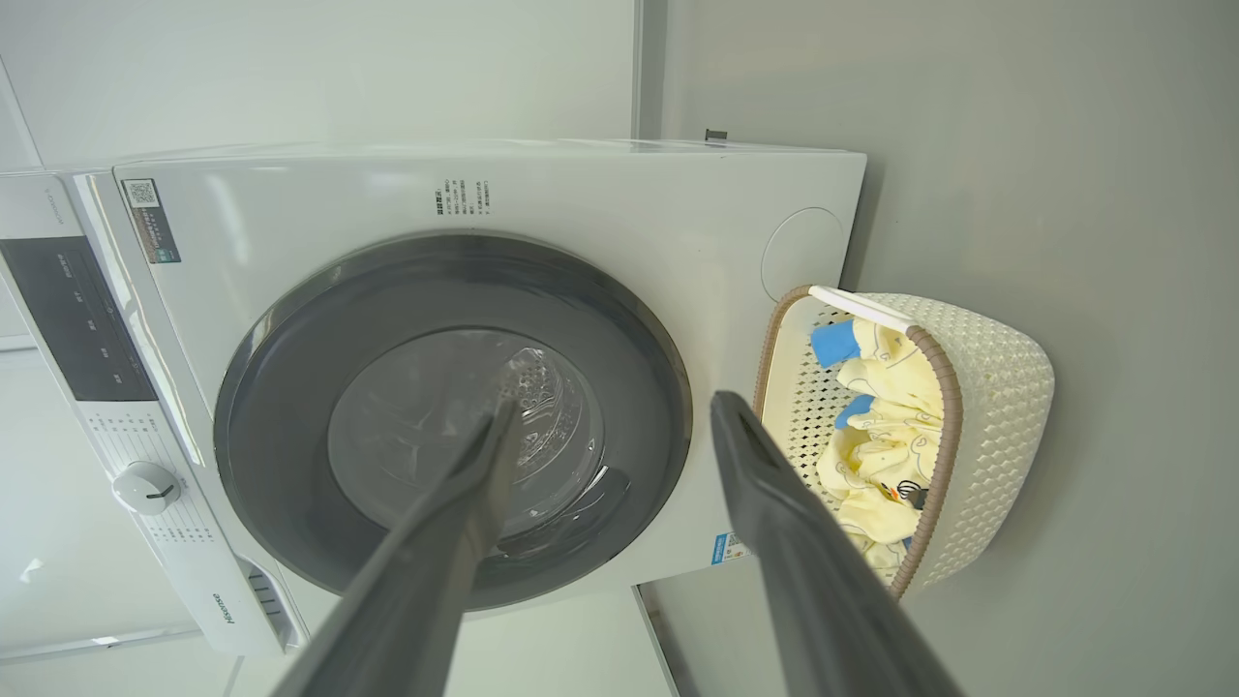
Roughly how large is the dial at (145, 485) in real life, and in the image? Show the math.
Physical size ≈ 5.3 cm
Endpoints: (129, 465), (165, 510)
Size in the image = sqrt((165 - 129)^2 + (510 - 465)^2) = 58 px
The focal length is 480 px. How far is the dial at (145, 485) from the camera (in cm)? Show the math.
Depth = focal length * physical size / size in the image = 480 * 5.3 / 58 = 43.9 cm
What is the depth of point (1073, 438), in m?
0.368
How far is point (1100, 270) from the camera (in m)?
0.339
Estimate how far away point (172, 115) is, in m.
0.781
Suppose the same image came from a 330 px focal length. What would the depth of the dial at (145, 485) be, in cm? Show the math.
Depth = focal length * physical size / size in the image = 330 * 5.3 / 58 = 30.2 cm
